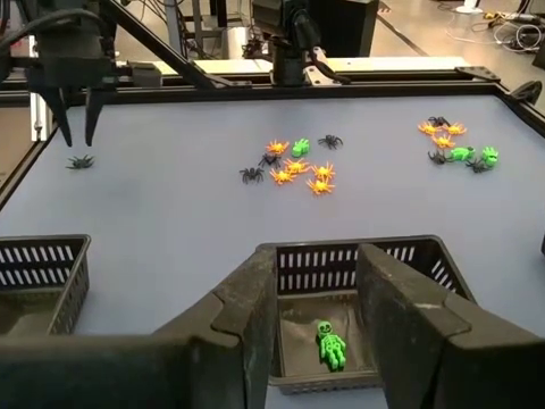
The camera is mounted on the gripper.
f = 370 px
> Would the gripper have to move left or right to meet the spider near x=81, y=163? Format: JSON
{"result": "left"}
> would 28 in of forward travel leave the gripper short of the spider near x=81, y=163
Format: JSON
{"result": false}
